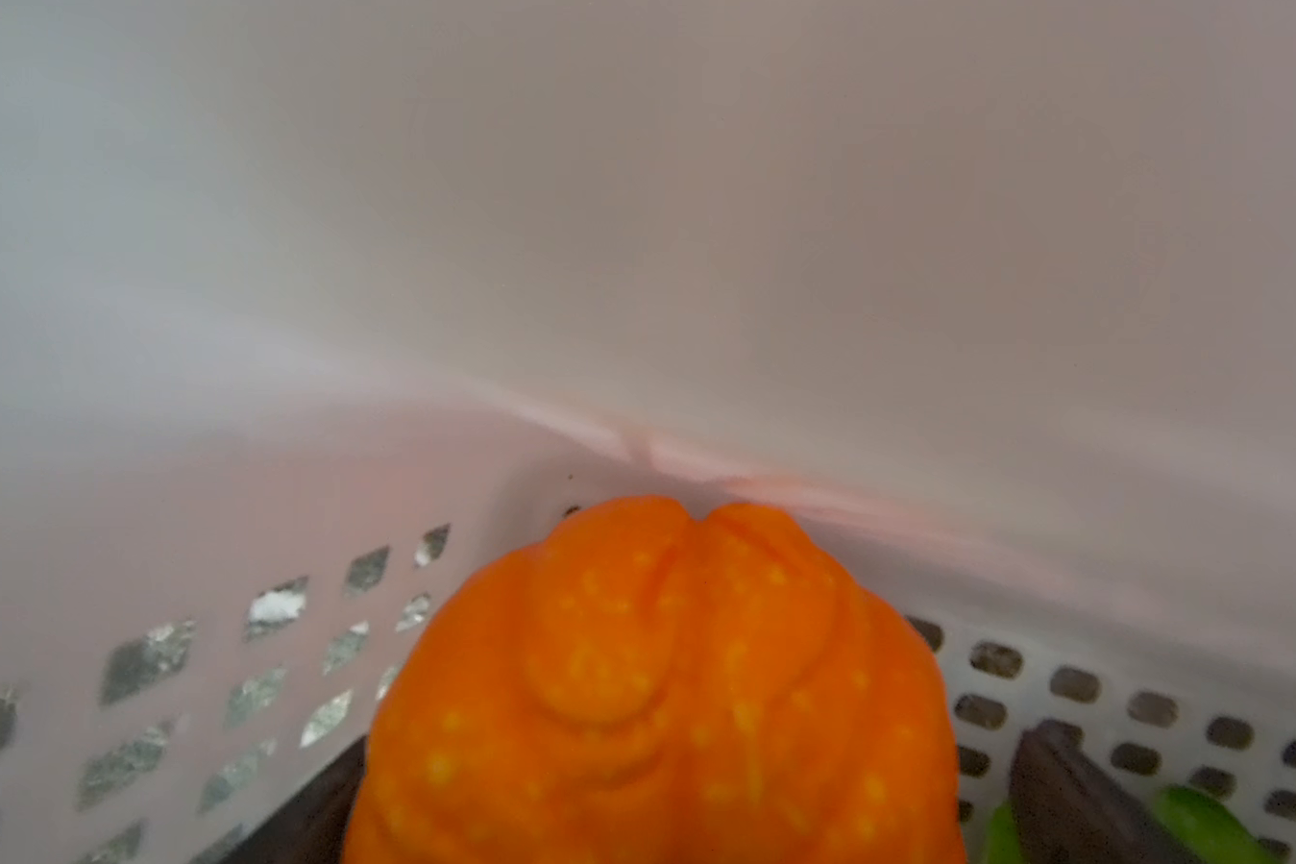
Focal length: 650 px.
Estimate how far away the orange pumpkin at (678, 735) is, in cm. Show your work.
Real size ≈ 6.9 cm
Opposite edges: (370, 735), (953, 735)
Apparent size = 953 - 370 = 583 px
Depth = focal length · real size / apparent size = 650 · 6.9 / 583 = 7.7 cm
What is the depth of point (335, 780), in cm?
8.4
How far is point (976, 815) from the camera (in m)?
0.12
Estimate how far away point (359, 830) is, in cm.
7.0
